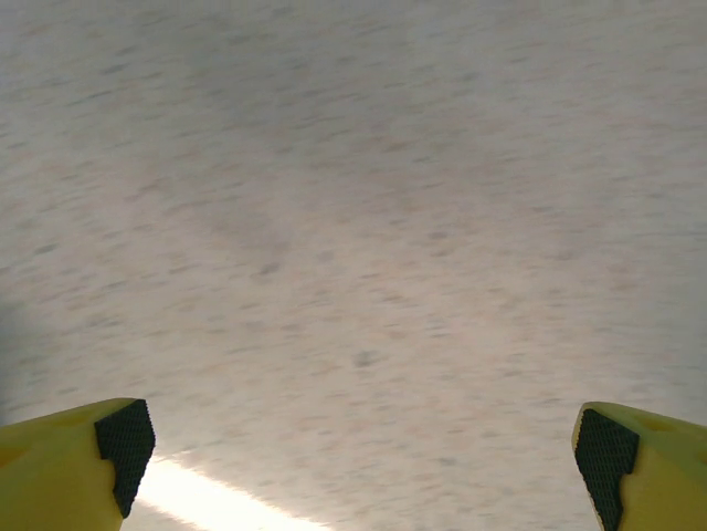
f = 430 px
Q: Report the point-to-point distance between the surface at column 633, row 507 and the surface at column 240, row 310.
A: About 16.3 cm.
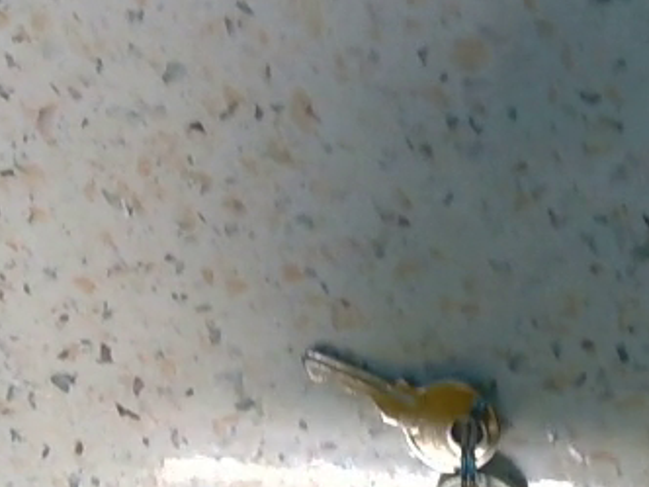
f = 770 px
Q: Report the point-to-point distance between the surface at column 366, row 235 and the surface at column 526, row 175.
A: About 2.4 cm.
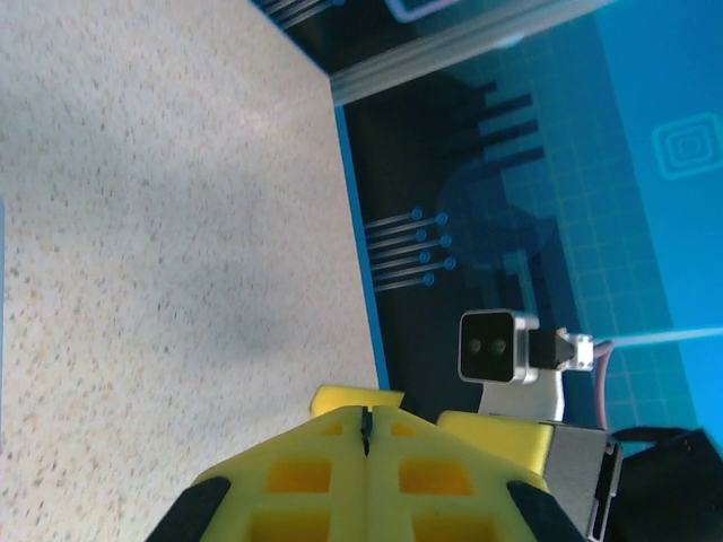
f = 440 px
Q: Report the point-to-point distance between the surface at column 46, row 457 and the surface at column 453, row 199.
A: About 61.5 cm.
